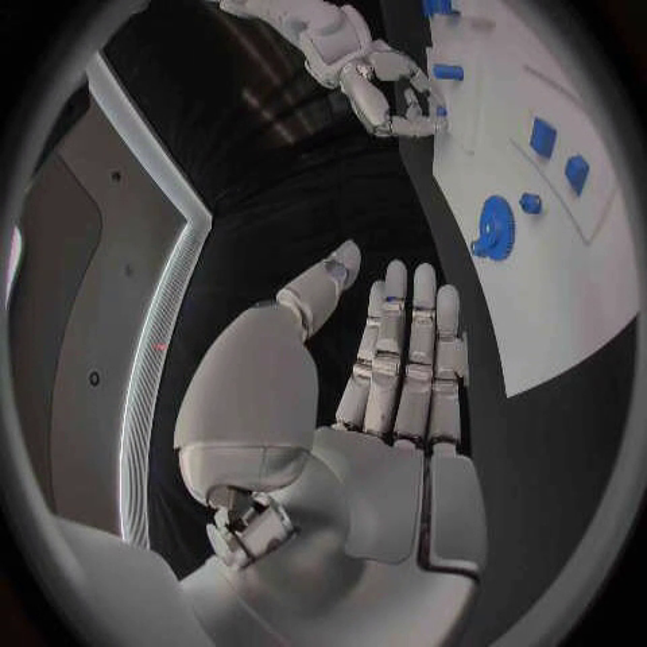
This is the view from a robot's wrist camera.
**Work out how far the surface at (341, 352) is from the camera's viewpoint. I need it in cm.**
70.8 cm

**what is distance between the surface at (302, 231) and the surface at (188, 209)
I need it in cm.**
120.8 cm

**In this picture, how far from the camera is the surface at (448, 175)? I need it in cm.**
23.9 cm

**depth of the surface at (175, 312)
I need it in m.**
1.208 m

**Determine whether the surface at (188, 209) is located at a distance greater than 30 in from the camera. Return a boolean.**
true

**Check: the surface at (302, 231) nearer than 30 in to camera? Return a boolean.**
false

